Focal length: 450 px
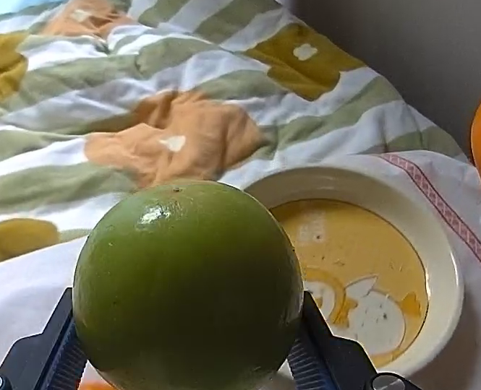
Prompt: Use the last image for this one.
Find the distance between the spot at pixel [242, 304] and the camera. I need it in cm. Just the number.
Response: 7.6

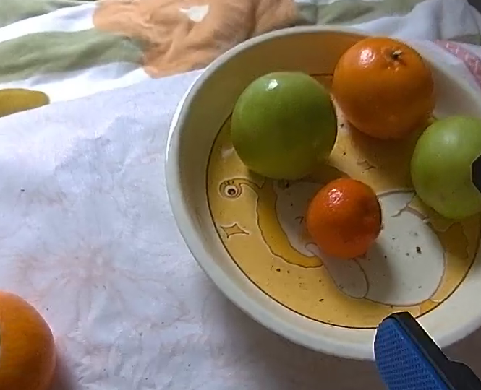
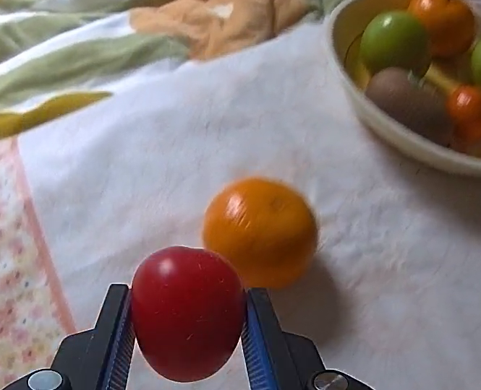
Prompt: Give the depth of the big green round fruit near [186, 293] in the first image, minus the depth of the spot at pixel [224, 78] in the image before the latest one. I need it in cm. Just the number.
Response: -17.0

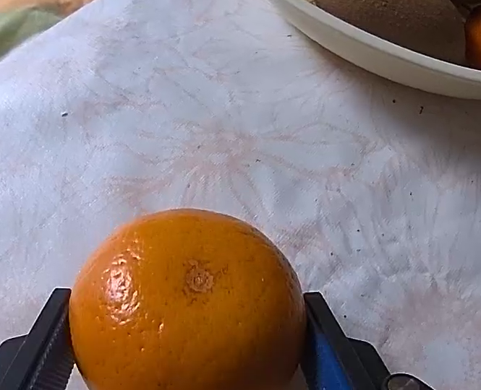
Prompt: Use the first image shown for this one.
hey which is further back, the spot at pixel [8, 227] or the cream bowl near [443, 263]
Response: spot at pixel [8, 227]

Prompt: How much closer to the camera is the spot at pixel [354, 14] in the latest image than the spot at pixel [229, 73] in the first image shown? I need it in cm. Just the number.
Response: 64.6

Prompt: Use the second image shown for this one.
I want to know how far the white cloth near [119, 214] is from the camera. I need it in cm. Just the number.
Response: 22.7

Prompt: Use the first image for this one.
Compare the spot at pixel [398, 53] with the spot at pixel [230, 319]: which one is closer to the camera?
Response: spot at pixel [230, 319]

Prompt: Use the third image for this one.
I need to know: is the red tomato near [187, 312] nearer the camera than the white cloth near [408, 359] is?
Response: Yes

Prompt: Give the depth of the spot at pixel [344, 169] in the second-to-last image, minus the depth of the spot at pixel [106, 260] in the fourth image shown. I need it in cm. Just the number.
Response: 18.1

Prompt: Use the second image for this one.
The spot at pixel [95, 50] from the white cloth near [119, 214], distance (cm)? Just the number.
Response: 37.2

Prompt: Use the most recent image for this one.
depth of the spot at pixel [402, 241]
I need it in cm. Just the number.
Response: 14.3

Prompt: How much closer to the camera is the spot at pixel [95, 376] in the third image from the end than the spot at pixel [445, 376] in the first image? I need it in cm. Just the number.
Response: 9.8

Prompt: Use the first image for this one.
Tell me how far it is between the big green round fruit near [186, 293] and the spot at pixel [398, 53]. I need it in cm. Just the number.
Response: 109.2

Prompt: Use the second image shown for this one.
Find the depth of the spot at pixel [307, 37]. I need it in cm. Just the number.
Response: 25.9

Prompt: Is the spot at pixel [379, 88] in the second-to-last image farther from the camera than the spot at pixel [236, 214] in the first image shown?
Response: Yes

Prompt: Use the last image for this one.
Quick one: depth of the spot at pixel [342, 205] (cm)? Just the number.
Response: 14.9

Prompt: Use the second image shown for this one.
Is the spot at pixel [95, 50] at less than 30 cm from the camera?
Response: No

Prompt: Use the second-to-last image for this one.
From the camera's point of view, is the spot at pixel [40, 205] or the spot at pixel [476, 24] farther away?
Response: spot at pixel [476, 24]

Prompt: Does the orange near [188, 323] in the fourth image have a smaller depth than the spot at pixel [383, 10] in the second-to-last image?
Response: Yes

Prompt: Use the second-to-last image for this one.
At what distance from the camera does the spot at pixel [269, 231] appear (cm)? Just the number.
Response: 20.1

